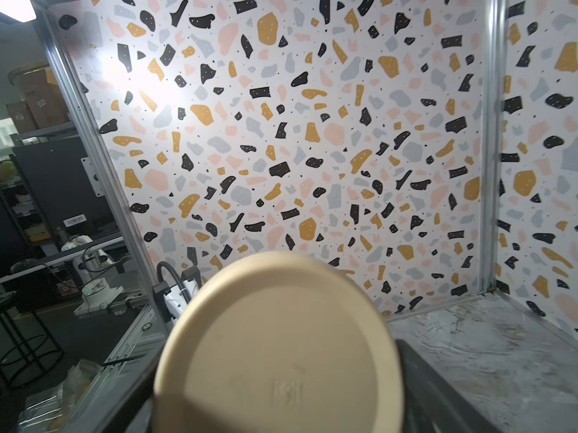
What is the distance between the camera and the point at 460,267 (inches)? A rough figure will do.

32

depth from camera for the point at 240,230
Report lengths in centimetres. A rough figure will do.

71

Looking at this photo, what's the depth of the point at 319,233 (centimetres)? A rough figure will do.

74

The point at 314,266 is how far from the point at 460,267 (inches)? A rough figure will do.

36

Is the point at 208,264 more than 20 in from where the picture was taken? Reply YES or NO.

YES.

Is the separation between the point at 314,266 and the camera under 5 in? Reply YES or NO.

YES.

